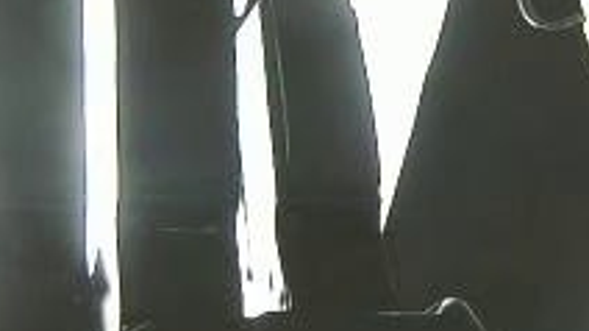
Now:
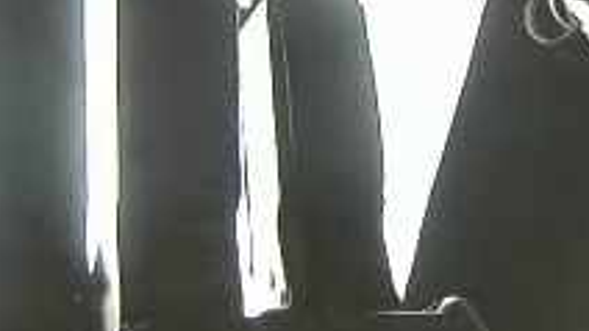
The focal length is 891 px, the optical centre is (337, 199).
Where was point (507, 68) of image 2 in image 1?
[448, 162]
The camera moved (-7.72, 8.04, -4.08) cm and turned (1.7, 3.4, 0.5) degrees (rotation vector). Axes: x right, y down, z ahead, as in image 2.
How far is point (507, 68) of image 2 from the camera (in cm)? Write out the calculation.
Same point in image 1: (448, 162)
Lens distortion: small
With the camera's turn undone = (448, 162) rotated by (-1.7, -3.4, -0.5) degrees = (394, 188)
Parallax in y = 188 - 68 = 120 px
Pixels from centre = 188 - 199 = -11 px
Depth = (focal length × move down - pixels from centre × move ahead) / parallax = (891 × 8.04 - (-11) × (-4.08)) / 120 = (7163.64 - 44.88) / 120 = 7118.76 / 120 = 59.3 cm
